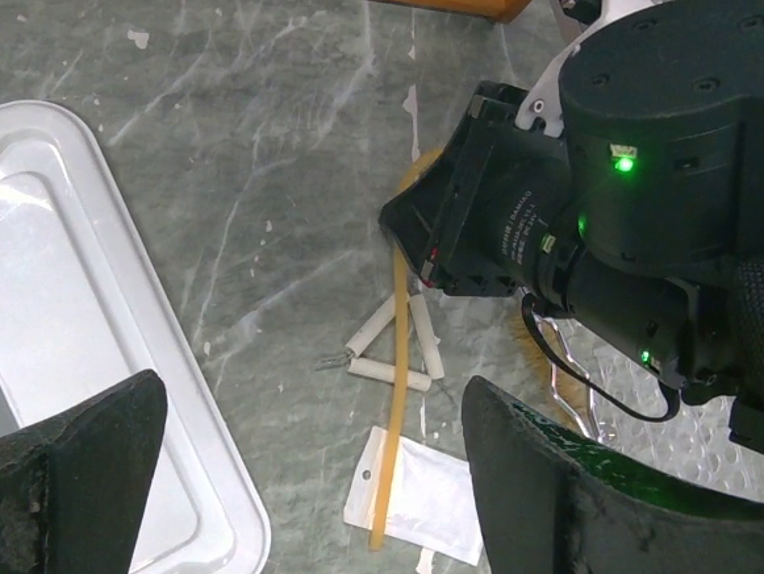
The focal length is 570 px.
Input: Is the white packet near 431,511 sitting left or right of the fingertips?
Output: right
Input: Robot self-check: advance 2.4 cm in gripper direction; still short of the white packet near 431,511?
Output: yes
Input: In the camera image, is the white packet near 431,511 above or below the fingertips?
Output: below
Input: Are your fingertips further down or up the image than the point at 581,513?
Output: up
